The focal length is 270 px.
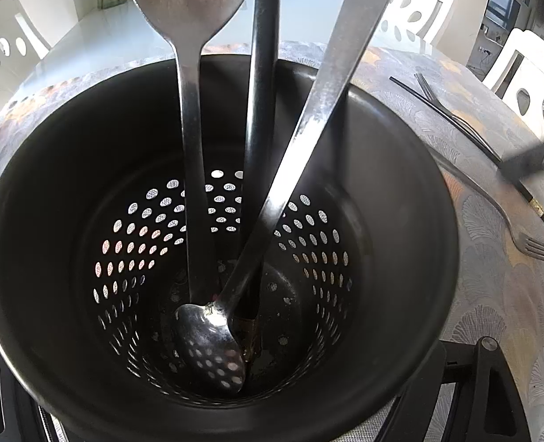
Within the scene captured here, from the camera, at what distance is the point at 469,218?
5.96 inches

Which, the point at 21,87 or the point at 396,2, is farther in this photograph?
the point at 396,2

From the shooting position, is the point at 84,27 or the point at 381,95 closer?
the point at 381,95

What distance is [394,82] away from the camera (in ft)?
0.802

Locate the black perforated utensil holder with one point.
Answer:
[24,262]

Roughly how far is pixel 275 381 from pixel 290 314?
1.12 inches

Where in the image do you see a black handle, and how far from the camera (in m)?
(263, 40), 0.053 m

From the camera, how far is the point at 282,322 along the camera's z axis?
10.6cm

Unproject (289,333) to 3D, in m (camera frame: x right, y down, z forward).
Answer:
(0.008, 0.046, 0.104)

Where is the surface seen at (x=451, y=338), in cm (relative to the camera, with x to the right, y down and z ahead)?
(9.3, 6.1, 10.7)

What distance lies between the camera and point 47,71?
245mm

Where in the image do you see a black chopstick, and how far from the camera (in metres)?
(462, 134), 0.208 metres

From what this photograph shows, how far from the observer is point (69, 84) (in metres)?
0.202

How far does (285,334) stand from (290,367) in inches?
0.56

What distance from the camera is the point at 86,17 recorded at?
431mm

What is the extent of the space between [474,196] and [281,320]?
16.9 cm

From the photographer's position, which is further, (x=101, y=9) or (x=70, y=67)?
(x=101, y=9)

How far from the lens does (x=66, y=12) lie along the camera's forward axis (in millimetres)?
385

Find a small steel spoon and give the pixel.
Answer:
(334, 76)

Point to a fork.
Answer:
(511, 227)

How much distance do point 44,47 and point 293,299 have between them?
0.752m

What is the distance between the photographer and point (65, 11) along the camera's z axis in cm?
38.1
